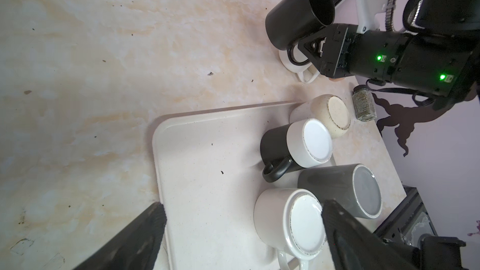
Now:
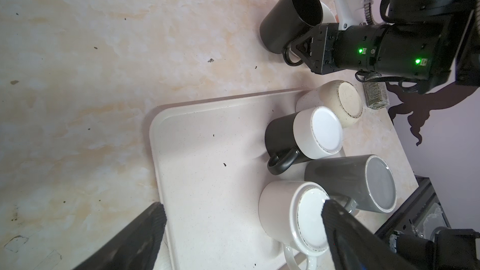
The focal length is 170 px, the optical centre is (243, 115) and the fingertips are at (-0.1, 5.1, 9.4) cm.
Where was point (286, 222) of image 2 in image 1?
[280, 227]
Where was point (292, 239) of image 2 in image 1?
[286, 244]
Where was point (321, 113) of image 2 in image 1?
[312, 125]
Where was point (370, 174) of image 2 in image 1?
[357, 182]
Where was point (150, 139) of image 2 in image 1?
[153, 147]
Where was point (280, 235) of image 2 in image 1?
[274, 241]
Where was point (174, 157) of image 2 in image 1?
[175, 164]
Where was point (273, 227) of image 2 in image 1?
[268, 232]
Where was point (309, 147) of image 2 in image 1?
[301, 156]
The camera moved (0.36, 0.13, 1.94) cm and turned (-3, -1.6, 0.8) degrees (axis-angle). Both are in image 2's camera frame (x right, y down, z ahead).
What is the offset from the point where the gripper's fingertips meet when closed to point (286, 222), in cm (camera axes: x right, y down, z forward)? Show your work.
Same point in image 1: (280, 227)
Lens distortion: small
With the camera's turn undone = (280, 227) rotated by (3, 1.6, -0.8) degrees = (285, 215)
Disparity in y = 215 - 222 = -7 px, too small to triangulate
Estimated depth: about 21.5 cm
Right of the camera: about 5.5 cm
Down from the camera: about 12.7 cm
From the fingertips = (right, down, depth) - fingertips = (5.5, 12.7, 21.5) - (-0.1, 5.1, 9.4) = (5.6, 7.6, 12.1) cm
Between the fingers? no
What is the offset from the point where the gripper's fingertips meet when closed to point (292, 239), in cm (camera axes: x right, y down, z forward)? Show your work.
Same point in image 1: (286, 244)
Lens distortion: small
With the camera's turn undone = (286, 244) rotated by (3, 1.6, -0.8) degrees = (291, 231)
Disparity in y = 231 - 239 = -8 px, too small to triangulate
Estimated depth: about 20.9 cm
Right of the camera: about 6.1 cm
Down from the camera: about 14.3 cm
From the fingertips = (right, down, depth) - fingertips = (6.1, 14.3, 20.9) - (-0.1, 5.1, 9.4) = (6.2, 9.2, 11.5) cm
Between the fingers? no
